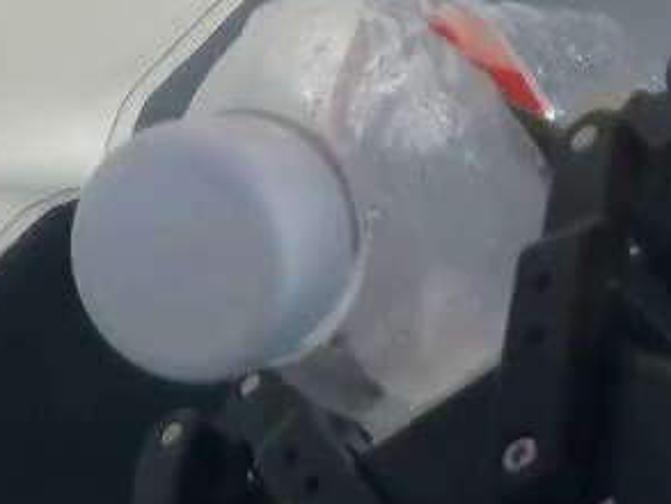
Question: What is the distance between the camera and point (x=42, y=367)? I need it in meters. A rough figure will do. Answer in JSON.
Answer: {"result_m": 0.96}

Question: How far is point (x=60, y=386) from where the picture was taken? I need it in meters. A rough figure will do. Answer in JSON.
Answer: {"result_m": 0.97}

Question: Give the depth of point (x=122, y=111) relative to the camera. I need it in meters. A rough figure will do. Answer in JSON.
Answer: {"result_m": 0.65}

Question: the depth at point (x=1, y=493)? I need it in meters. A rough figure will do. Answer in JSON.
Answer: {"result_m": 0.94}

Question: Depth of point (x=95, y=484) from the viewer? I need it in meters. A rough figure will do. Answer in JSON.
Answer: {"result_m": 0.96}

